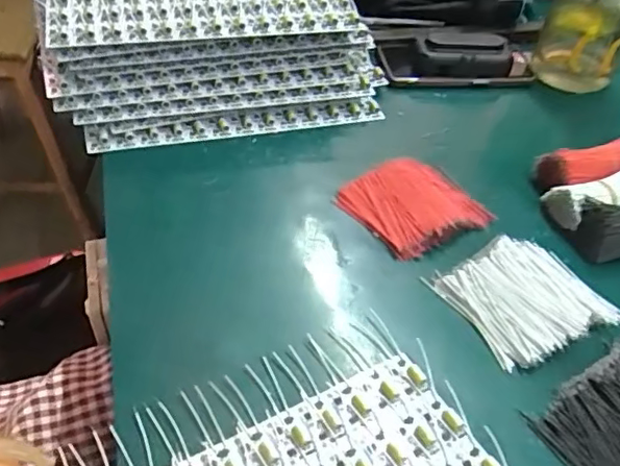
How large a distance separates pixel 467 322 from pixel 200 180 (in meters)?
0.249

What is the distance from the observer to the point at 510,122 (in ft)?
2.052

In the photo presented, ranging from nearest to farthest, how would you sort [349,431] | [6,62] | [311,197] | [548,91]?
[349,431]
[311,197]
[548,91]
[6,62]

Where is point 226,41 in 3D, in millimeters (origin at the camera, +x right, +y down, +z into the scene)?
(-78, -178, 541)

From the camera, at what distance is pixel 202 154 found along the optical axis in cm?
53.4

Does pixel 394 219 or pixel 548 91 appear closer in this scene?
pixel 394 219

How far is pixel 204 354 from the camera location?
381 mm

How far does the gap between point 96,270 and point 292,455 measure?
23.4 centimetres

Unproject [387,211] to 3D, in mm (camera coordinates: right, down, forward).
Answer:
(62, -18, 486)

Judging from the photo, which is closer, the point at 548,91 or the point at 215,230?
the point at 215,230

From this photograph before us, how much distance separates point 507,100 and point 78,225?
3.348 ft

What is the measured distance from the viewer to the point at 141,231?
465 mm

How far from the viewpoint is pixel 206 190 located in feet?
1.645

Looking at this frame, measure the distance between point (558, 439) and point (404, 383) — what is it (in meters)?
0.098

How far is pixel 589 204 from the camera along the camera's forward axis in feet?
1.612

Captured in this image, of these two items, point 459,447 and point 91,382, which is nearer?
point 459,447

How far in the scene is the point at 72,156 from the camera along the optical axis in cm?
117.1

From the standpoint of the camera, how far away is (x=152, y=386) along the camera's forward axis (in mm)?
355

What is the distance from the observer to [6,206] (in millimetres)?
1345

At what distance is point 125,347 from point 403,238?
0.750 feet

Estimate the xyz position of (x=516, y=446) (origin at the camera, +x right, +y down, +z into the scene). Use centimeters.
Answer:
(12.6, 13.2, 37.0)

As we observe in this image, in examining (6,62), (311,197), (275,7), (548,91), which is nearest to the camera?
(311,197)

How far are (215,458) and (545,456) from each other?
20.2cm
